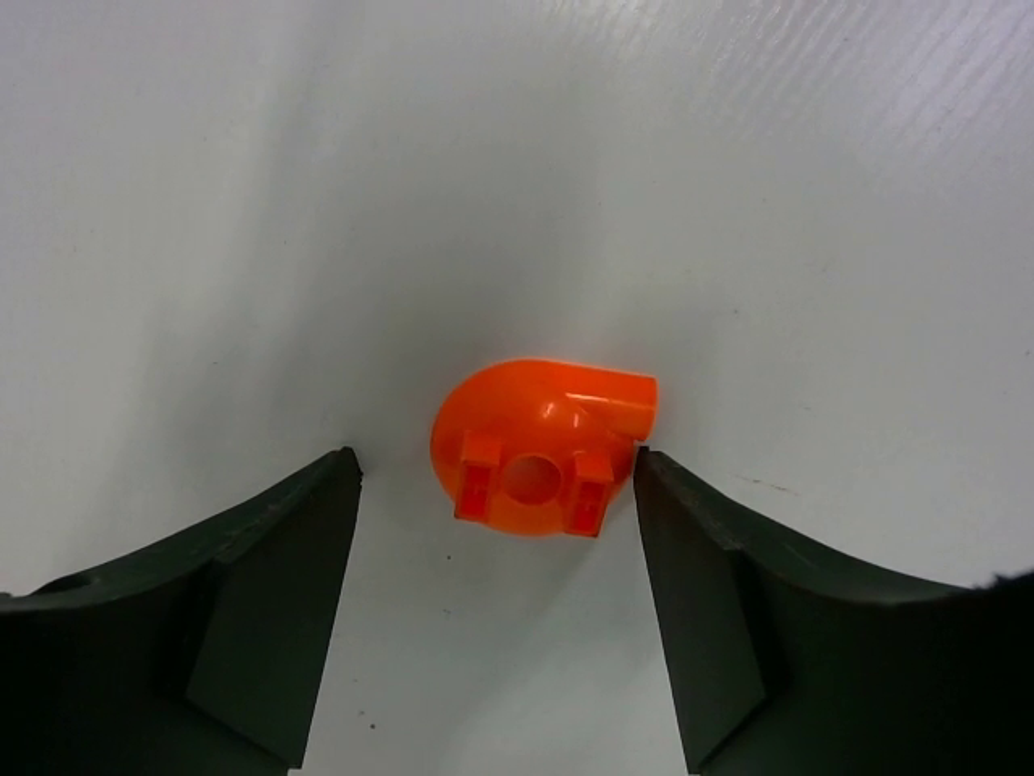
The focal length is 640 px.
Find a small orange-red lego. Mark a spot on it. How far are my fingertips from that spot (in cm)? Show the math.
Where the fingertips would meet: at (494, 468), depth ≈ 14.9 cm
Small orange-red lego: at (533, 437), depth ≈ 13.6 cm
Ahead = object depth - fingertip depth = 13.6 - 14.9 = -1.3 cm
Right of the fingertips ≈ 0.9 cm
Down from the fingertips ≈ -0.8 cm
Total distance = √(ahead² + right² + down²) = √((-1.3)² + 0.9² + (-0.8)²) = 1.8 cm
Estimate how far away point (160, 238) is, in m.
0.13
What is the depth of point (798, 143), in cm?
11.8
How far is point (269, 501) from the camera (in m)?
0.11
